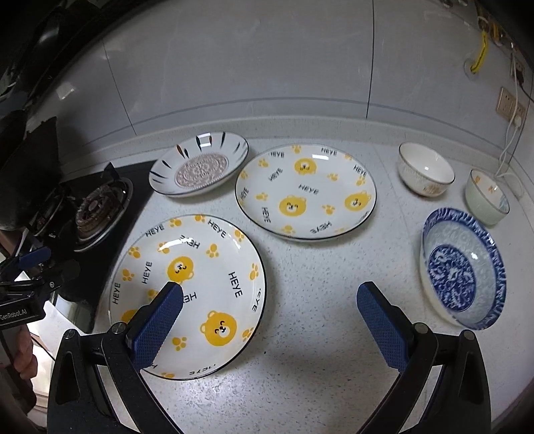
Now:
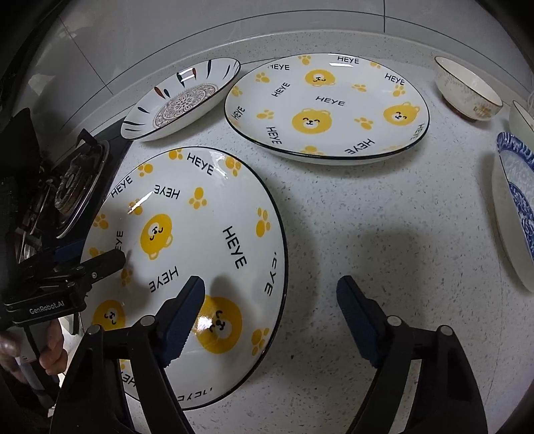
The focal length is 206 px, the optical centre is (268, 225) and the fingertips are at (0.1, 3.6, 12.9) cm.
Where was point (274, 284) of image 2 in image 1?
[258, 306]
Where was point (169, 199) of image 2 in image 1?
[191, 247]
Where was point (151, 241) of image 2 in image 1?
[176, 273]
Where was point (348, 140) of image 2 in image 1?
[314, 222]
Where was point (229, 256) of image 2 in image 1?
[231, 289]
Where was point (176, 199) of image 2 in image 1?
[196, 248]
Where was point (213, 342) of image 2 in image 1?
[216, 339]
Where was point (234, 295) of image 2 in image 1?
[233, 312]
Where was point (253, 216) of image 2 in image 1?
[248, 268]
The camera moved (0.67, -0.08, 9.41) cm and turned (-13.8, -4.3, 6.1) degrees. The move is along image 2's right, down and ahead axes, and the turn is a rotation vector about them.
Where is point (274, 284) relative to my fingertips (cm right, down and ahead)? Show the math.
Same point in image 1: (258, 306)
Lens distortion: too large to triangulate
Estimated depth ~ 10.0 cm
Right of the camera = (x - centre x) * depth / focal length = (274 - 268) * 10.0 / 206 = 0.3 cm
Down from the camera = (y - centre y) * depth / focal length = (284 - 225) * 10.0 / 206 = 2.9 cm
From the fingertips = (right, down, depth) - fingertips = (0.3, 2.9, 10.0) - (0.1, 3.6, 12.9) = (0.2, -0.7, -2.9) cm
Between the fingers? maybe
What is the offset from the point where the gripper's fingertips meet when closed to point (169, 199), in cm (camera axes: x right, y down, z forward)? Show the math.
Same point in image 1: (191, 247)
Lens distortion: too large to triangulate
Estimated depth ~ 16.0 cm
Right of the camera ~ -8.5 cm
Down from the camera ~ -2.2 cm
From the fingertips = (right, down, depth) - fingertips = (-8.5, -2.2, 16.0) - (0.1, 3.6, 12.9) = (-8.6, -5.8, 3.1) cm
Between the fingers? no
